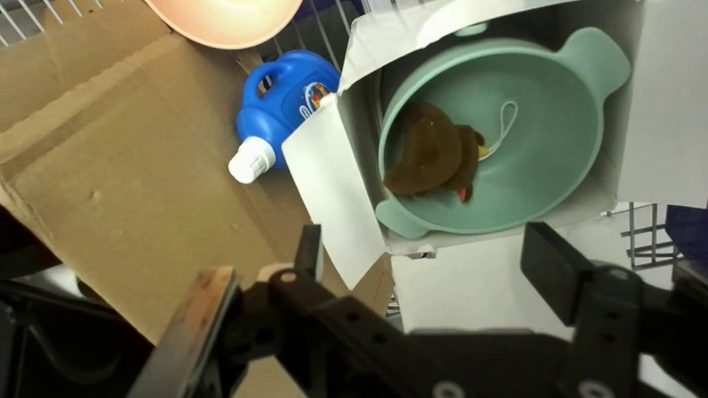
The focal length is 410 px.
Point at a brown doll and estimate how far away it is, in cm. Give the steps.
Location: (428, 148)
Endpoints: (400, 147), (478, 161)
Size in the image = √((478 − 400)² + (161 − 147)²) = 79 px
Actual size ≈ 4.9 cm
Distance from the camera = focal length × actual size ÷ size in the image = 410 × 4.9 ÷ 79 = 25.4 cm
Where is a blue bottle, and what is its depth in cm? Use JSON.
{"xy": [284, 104], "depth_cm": 28.2}
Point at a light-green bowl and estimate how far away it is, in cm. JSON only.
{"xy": [537, 166], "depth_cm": 24.6}
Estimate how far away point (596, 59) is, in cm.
19.1
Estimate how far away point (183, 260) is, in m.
0.235
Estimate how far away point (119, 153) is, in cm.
21.3
